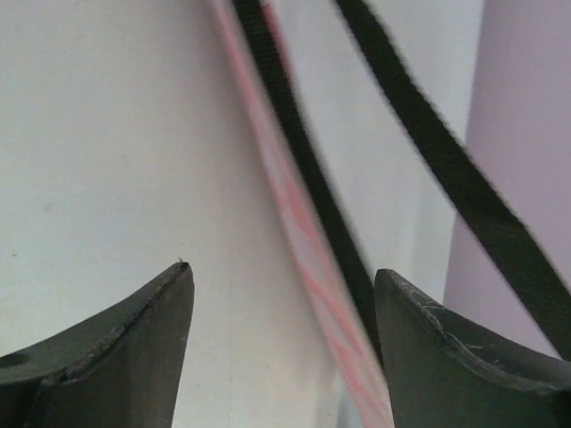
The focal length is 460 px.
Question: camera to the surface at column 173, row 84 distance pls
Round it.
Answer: It's about 0.26m away.

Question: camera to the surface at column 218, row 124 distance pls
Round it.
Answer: It's about 0.29m away.

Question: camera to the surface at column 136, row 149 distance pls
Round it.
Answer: It's about 0.25m away.

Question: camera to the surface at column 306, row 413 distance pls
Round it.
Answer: It's about 0.43m away.

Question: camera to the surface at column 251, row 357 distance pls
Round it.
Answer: It's about 0.35m away.

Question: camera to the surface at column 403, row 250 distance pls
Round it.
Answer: It's about 0.53m away.

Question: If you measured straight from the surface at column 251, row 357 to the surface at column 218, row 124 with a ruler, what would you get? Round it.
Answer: My estimate is 0.18m.

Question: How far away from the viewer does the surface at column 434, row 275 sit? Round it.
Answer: Roughly 0.63m from the viewpoint.

